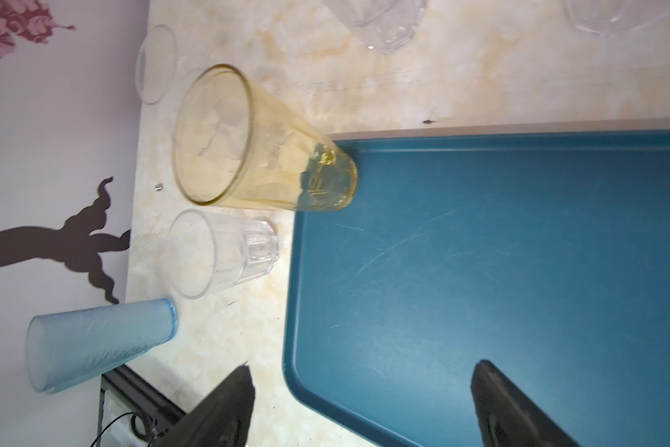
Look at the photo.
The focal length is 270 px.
<question>To extend this photo's scene beyond the frosted blue tumbler, continuing away from the gripper, should I add canvas on the right or left edge? Answer in JSON.</question>
<answer>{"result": "left"}</answer>
<question>If the frosted blue tumbler slid sideways at a constant speed, which way, left or right, would get it out of the photo sooner? Answer in JSON.</question>
<answer>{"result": "left"}</answer>
<question>If the photo were mistakenly rotated 180 degrees and then flipped top-to-bottom, which side of centre would the dark teal tray near [556, 255] be on, left or right? Answer in JSON.</question>
<answer>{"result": "left"}</answer>
<question>If the camera rolled a full turn around its lens axis, which side of the image would the dark teal tray near [556, 255] be on, right or left? Answer in JSON.</question>
<answer>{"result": "right"}</answer>
